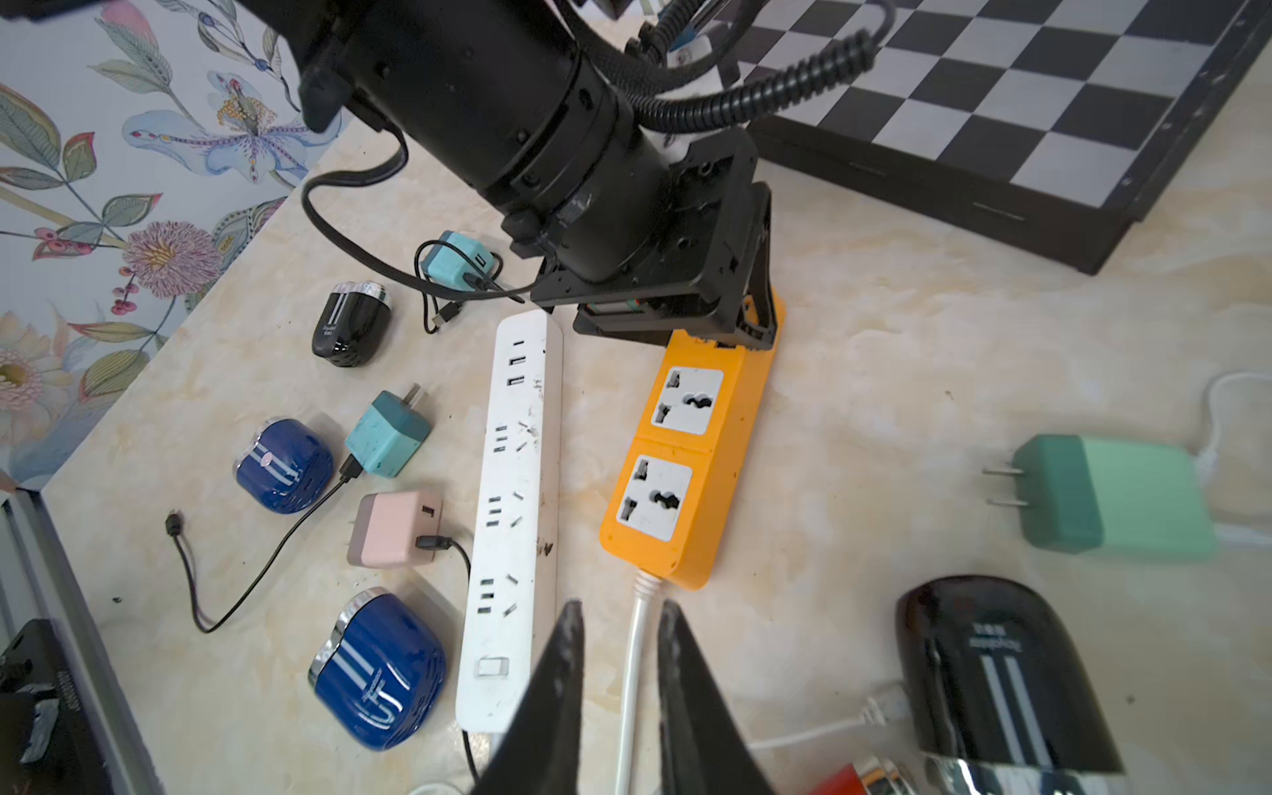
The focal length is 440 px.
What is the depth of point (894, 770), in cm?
16.4
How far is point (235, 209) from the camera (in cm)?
56.5
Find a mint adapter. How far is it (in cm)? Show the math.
Position in the image: (1108, 496)
Endpoints: (1110, 550), (1119, 439)
Apparent size = sqrt((1119 - 1110)^2 + (550 - 439)^2) = 111 px
Actual size: about 4.2 cm
Distance = focal length * actual size / apparent size = 440 * 4.2 / 111 = 16.6 cm
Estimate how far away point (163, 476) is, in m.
0.413
